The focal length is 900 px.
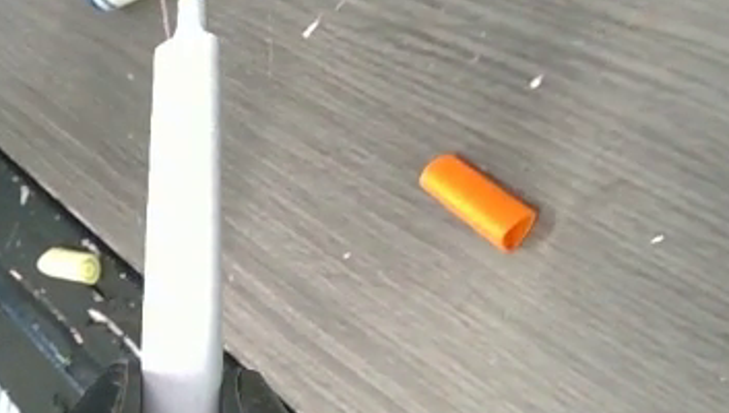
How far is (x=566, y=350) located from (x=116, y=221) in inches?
7.58

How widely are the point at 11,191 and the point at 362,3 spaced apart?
8.50 inches

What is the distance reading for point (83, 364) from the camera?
0.37 metres

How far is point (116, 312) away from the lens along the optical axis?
13.98 inches

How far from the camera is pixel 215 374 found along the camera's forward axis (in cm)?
13.1

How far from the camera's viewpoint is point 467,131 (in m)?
0.25

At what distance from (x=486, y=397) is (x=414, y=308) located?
3.3 centimetres

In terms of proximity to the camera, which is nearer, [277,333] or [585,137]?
[585,137]

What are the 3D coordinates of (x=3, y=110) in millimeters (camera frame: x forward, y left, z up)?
(404, 170, 46)

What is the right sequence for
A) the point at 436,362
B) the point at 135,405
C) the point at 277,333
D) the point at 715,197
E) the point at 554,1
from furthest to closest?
the point at 277,333 → the point at 436,362 → the point at 554,1 → the point at 715,197 → the point at 135,405

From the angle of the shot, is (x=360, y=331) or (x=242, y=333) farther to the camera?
(x=242, y=333)

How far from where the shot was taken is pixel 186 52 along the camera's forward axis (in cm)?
16.1

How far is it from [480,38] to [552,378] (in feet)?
0.30

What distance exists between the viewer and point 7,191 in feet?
1.33

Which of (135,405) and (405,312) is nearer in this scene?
(135,405)

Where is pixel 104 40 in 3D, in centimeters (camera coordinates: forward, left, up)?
(35.3, 10.4, 6.7)

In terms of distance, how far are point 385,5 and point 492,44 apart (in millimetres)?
38

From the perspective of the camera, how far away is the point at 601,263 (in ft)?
0.76

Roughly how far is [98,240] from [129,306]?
0.115 ft

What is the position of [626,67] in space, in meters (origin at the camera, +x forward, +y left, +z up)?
(0.226, -0.060, 0.032)

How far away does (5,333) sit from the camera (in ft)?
1.33

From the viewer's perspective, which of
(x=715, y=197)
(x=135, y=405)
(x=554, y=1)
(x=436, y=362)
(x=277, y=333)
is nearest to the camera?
(x=135, y=405)

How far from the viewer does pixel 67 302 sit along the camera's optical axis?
37.7cm
